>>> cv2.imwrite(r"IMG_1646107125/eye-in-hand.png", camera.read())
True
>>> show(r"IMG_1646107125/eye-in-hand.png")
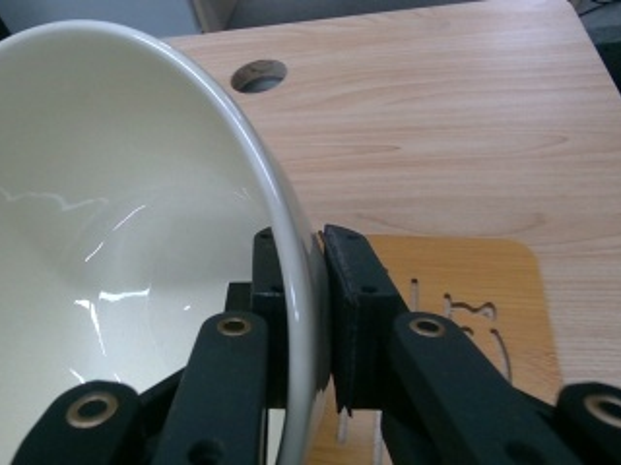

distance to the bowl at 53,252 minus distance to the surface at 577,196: -7.0 centimeters.
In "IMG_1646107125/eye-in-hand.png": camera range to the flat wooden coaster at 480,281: 21.6 centimeters.
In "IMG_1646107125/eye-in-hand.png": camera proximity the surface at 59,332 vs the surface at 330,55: The surface at 59,332.
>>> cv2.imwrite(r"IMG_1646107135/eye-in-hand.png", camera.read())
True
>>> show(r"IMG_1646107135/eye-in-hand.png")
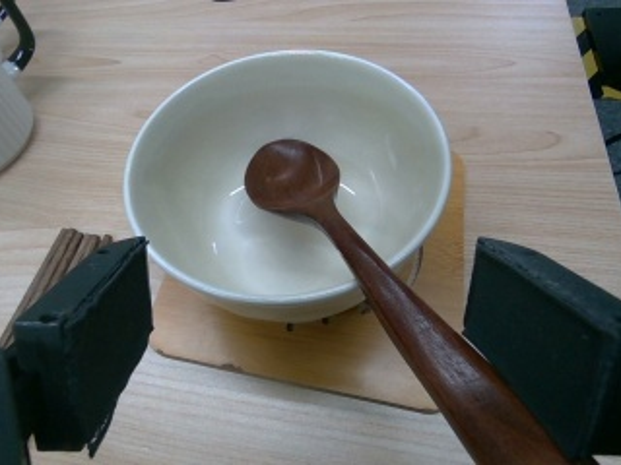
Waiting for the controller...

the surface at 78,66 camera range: 30.4 centimeters.
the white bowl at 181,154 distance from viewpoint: 18.5 centimeters.
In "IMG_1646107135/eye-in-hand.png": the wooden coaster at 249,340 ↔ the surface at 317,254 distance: 5.2 centimeters.
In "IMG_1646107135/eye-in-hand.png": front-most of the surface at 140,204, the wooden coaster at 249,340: The surface at 140,204.
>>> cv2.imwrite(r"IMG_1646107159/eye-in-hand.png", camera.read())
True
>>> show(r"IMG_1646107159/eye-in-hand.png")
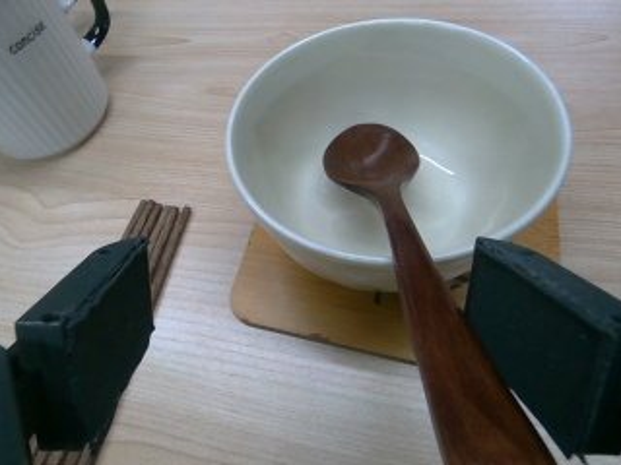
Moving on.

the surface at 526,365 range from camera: 7.9 centimeters.
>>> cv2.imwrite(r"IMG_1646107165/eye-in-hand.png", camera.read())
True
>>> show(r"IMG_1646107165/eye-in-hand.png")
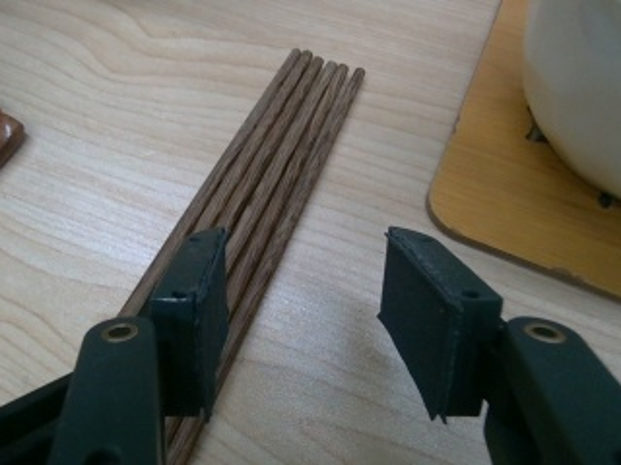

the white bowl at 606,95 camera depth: 10.6 centimeters.
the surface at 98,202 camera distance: 14.3 centimeters.
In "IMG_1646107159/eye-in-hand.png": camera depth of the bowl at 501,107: 17.9 centimeters.
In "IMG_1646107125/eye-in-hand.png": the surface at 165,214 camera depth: 17.5 centimeters.
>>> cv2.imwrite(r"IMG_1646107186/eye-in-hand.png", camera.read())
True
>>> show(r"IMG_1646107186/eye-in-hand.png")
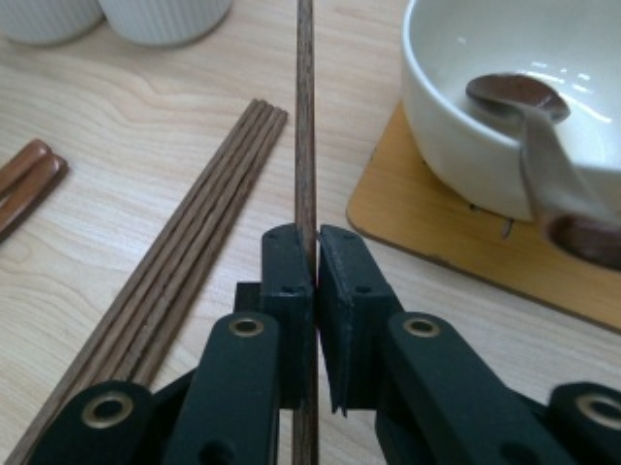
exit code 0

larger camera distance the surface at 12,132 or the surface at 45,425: The surface at 12,132.
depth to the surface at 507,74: 21.2 centimeters.
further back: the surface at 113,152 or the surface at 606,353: The surface at 113,152.
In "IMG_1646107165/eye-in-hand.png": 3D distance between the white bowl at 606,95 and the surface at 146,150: 13.9 centimeters.
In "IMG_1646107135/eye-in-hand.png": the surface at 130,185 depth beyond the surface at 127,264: 7.1 centimeters.
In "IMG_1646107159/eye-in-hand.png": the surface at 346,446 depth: 16.5 centimeters.
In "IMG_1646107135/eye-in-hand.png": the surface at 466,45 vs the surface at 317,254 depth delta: 8.1 centimeters.
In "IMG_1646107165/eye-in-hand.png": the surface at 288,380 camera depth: 12.1 centimeters.
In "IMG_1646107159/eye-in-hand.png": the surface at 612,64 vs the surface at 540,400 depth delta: 18.0 centimeters.
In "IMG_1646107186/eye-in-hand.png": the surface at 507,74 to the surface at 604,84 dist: 4.0 centimeters.
